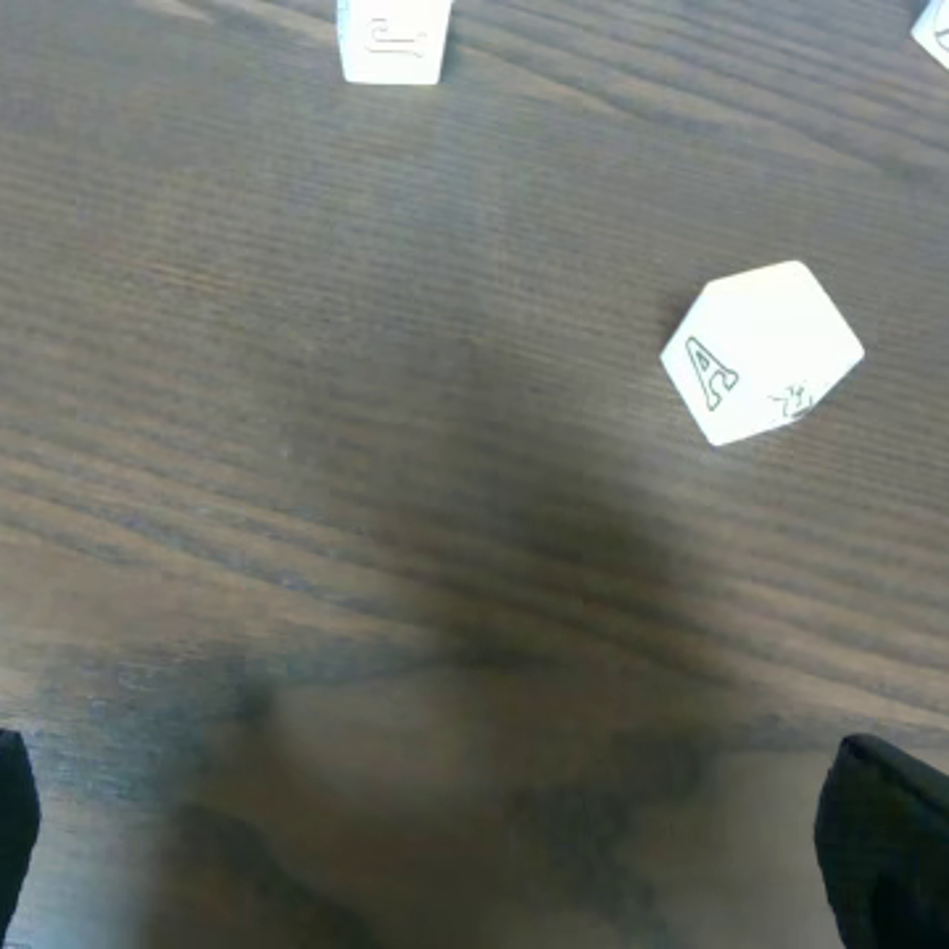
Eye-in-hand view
I'm teleoperating. How do I nudge the gripper in its own frame to get to the block at (763,351)? Roughly is fine. Don't use digits. Right seventy-nine millimetres / up twelve millimetres / forward one hundred seventeen millimetres.
how far is the cube at (399,43) away from the gripper tips
Roughly is fine. Don't use digits. Two hundred twenty-five millimetres.
